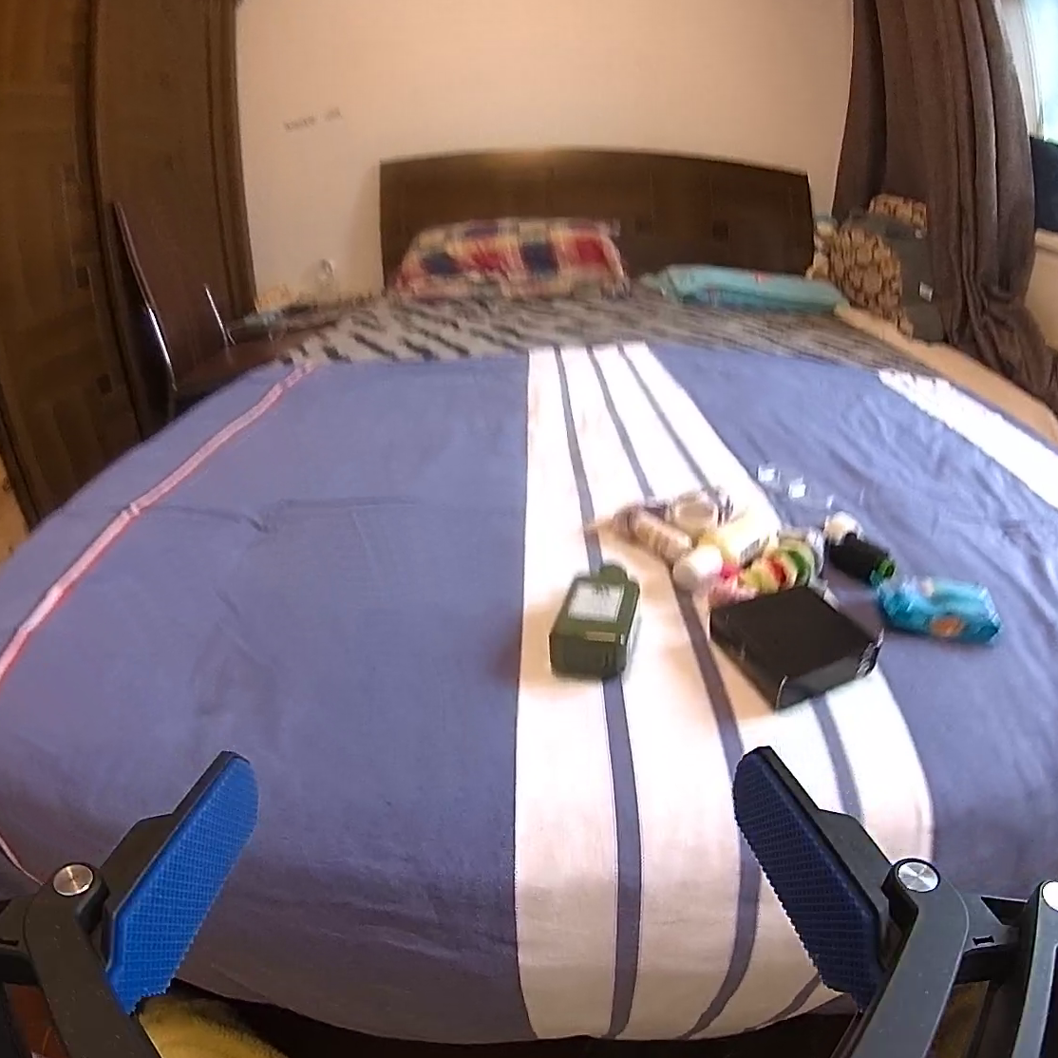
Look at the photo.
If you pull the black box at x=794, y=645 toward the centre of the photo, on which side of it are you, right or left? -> left
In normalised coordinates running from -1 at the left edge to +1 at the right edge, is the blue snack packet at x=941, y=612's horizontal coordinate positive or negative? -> positive
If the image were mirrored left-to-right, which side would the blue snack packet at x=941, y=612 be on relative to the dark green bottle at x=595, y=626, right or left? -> left
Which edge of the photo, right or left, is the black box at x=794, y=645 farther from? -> left
